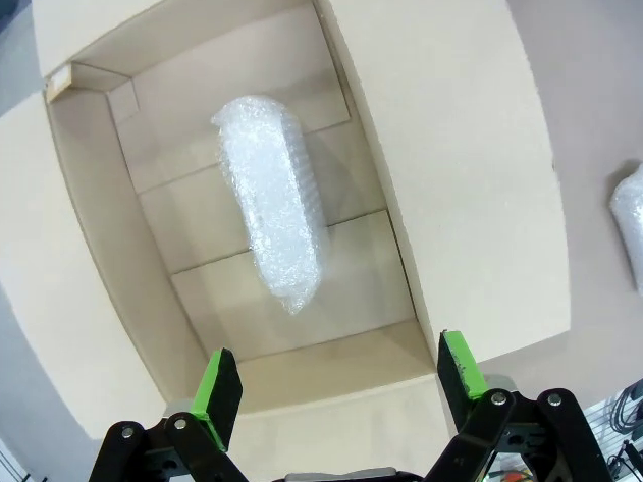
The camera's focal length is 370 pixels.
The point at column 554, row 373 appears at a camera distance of 39.5 centimetres.
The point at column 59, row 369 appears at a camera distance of 29.1 centimetres.
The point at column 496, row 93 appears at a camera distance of 21.5 centimetres.
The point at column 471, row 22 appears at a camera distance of 20.3 centimetres.
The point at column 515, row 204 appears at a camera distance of 23.5 centimetres.
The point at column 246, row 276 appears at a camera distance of 38.0 centimetres.
